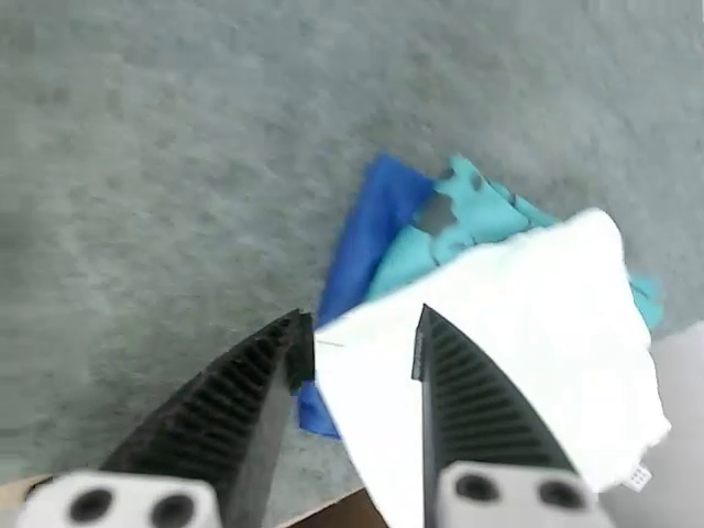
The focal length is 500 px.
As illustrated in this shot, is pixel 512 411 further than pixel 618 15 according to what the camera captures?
No

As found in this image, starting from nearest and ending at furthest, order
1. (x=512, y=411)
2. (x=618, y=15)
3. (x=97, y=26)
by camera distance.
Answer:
1. (x=512, y=411)
2. (x=97, y=26)
3. (x=618, y=15)

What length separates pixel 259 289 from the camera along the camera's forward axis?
0.26 m

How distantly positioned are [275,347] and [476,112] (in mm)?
215

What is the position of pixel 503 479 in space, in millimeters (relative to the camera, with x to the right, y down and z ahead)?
(24, 33, 76)

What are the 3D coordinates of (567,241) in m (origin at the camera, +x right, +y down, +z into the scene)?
(0.117, -0.008, 0.265)

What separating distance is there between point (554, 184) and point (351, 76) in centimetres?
13.8

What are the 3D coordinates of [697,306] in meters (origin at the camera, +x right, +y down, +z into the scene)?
(0.240, 0.034, 0.341)

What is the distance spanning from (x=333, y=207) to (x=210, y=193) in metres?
0.06

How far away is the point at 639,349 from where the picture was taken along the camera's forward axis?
0.28m

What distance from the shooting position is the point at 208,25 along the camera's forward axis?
0.25 m

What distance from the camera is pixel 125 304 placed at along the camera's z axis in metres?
0.25

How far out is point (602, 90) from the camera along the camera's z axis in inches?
11.85

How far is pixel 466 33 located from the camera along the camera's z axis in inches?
10.95

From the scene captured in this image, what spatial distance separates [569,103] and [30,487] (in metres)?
0.36

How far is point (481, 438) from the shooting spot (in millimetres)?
88

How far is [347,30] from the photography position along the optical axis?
0.26 meters

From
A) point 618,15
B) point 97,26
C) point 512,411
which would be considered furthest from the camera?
point 618,15

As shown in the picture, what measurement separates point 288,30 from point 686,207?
27.7 centimetres

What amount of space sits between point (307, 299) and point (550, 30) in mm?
208

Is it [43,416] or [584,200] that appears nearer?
[43,416]

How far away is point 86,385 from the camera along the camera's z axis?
0.25 meters

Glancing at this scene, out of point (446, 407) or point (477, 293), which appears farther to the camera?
point (477, 293)
